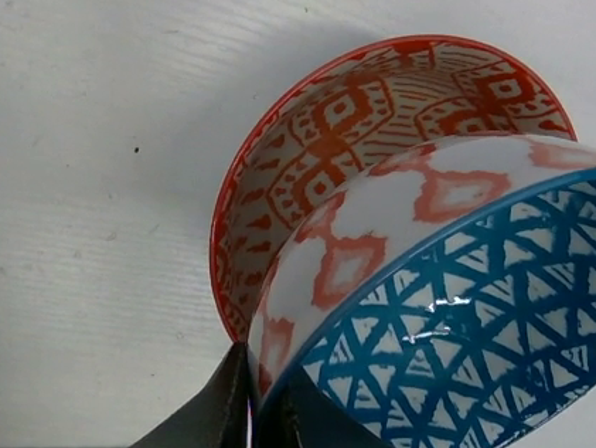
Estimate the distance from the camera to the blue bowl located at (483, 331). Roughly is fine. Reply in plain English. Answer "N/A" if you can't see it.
Roughly 7 inches from the viewpoint.
